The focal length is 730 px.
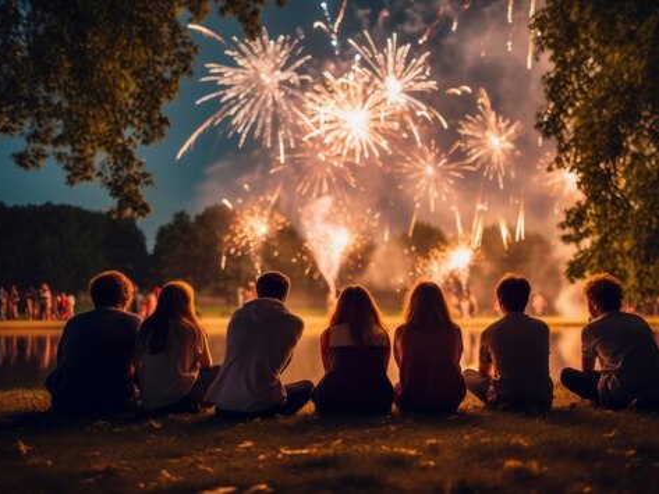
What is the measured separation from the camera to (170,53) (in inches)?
509

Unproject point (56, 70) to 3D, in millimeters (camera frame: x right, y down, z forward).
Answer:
(-4362, -2830, 11808)

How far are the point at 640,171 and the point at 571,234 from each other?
1.90 metres

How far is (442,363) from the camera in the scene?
25.8 feet

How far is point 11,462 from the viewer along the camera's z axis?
19.5ft

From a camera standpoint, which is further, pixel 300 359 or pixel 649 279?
pixel 300 359

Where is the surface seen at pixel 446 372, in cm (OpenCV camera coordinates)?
(128, 137, 791)

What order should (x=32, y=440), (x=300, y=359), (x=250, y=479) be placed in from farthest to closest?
(x=300, y=359)
(x=32, y=440)
(x=250, y=479)

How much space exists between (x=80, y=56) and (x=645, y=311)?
5372 centimetres

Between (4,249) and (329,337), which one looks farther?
(4,249)

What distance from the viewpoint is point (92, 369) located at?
26.4 ft

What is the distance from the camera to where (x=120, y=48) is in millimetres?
11869

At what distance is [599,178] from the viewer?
13973 millimetres

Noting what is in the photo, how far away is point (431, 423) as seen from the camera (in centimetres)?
733

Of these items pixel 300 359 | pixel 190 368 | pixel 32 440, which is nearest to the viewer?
pixel 32 440

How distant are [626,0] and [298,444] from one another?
1007 cm

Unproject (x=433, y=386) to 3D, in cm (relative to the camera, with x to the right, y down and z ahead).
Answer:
(115, 153, 793)

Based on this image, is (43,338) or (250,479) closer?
(250,479)

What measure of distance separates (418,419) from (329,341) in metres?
1.25

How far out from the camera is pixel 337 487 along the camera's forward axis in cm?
490

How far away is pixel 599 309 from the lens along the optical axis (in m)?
8.09

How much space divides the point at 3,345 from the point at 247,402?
20654 mm

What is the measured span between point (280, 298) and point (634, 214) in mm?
8503
